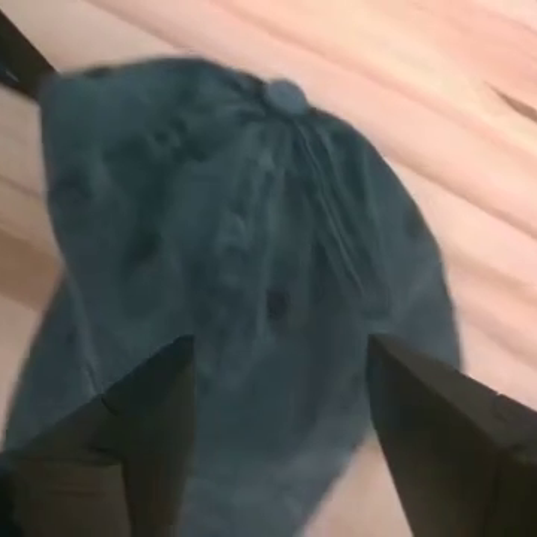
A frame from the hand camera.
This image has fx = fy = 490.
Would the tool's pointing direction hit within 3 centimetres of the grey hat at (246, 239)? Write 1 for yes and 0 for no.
1
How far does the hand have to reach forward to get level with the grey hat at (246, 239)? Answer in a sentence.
The grey hat at (246, 239) lies ahead of the gripper tips, along the gripper axis, by 56 millimetres.
